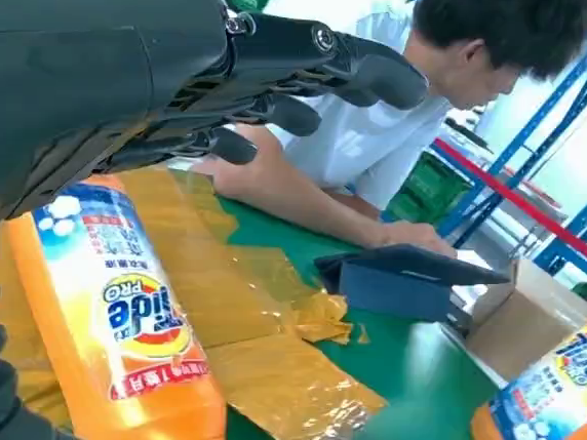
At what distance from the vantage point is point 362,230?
0.69 metres

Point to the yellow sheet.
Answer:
(268, 382)

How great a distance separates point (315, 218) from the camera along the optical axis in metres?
0.66

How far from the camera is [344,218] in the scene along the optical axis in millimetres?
674

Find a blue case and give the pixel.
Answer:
(403, 278)

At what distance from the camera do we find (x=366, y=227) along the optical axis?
0.69m

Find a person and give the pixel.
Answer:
(373,134)

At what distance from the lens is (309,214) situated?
653mm

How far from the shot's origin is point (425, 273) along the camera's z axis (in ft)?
1.84
